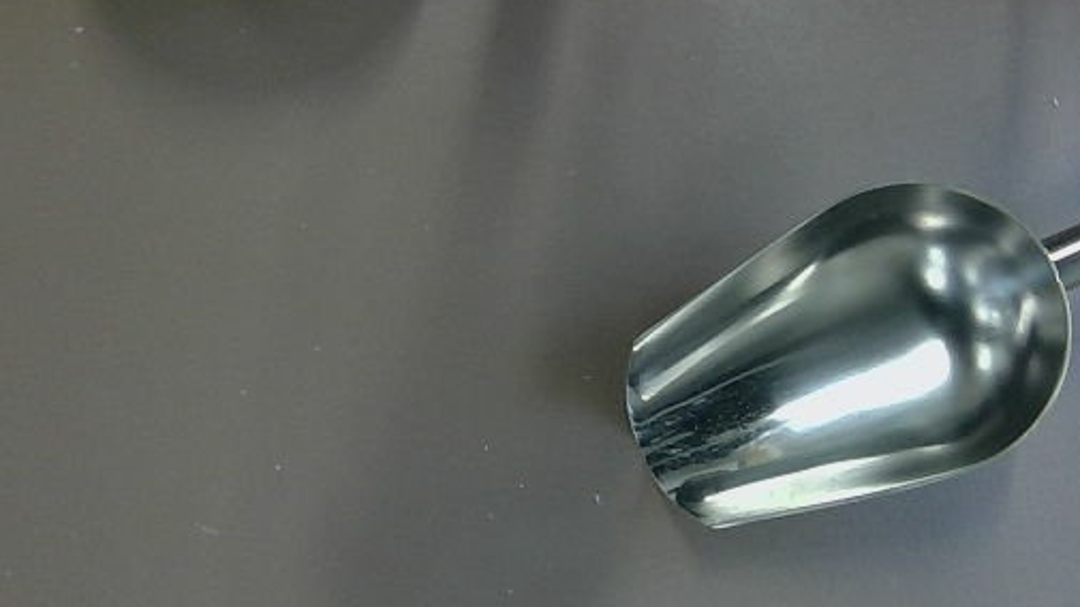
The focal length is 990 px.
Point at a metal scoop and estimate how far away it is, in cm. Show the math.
Position in the image: (886, 349)
Endpoints: (959, 193), (1020, 437)
Span in pixels = sqrt((1020 - 959)^2 + (437 - 193)^2) = 252 px
True span: about 8.0 cm
Distance from the camera = focal length * true span / span in pixels = 990 * 8.0 / 252 = 31.4 cm
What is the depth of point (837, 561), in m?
0.344
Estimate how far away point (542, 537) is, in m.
0.348
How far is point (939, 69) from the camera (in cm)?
37.3
